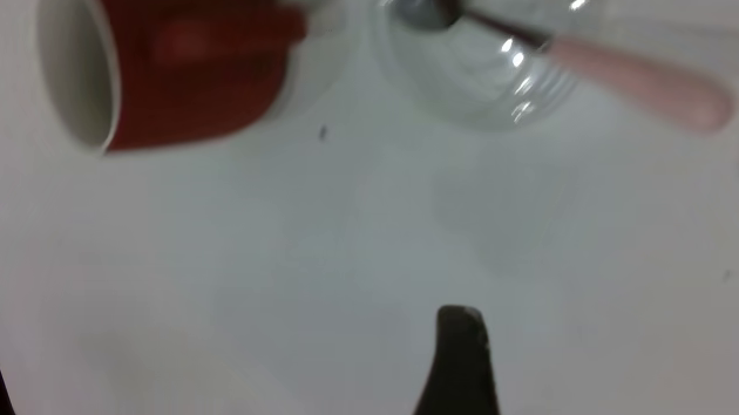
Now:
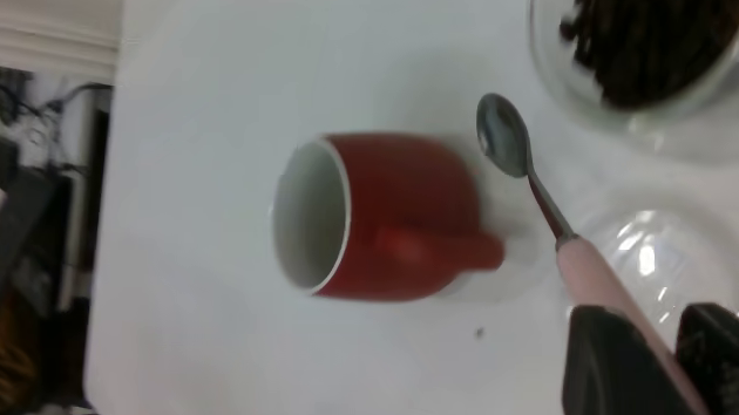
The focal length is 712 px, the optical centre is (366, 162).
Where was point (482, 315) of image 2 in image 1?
[321, 113]
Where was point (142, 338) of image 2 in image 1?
[39, 328]
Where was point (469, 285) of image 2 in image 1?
[299, 89]
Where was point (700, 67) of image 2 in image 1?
out of view
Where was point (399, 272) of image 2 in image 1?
[201, 85]
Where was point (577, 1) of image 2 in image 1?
out of view
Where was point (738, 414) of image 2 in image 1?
on the gripper
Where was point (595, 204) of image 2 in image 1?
out of view
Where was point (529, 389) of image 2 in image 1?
[387, 162]
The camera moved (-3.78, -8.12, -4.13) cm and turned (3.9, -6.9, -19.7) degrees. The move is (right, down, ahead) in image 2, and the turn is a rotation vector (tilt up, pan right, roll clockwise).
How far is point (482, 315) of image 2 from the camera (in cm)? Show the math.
In image 1: (321, 113)
Lens distortion: small
Corrected for the turn = (321, 113) rotated by (-3.9, 6.9, 19.7) degrees = (416, 163)
Disparity in y = 163 - 315 = -152 px
Pixels from centre = 163 - 162 = 1 px
Depth = (focal length × move down - pixels from centre × move ahead) / disparity = (712 × (-8.12) - 1 × (-4.13)) / (-152) = (-5781.44 - (-4.13)) / (-152) = -5777.31 / (-152) = 38.0 cm
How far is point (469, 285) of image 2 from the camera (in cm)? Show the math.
In image 1: (299, 89)
Lens distortion: small
Corrected for the turn = (299, 89) rotated by (-3.9, 6.9, 19.7) degrees = (404, 133)
Disparity in y = 133 - 285 = -152 px
Pixels from centre = 133 - 162 = -29 px
Depth = (focal length × move down - pixels from centre × move ahead) / disparity = (712 × (-8.12) - (-29) × (-4.13)) / (-152) = (-5781.44 - 119.77) / (-152) = -5901.21 / (-152) = 38.8 cm
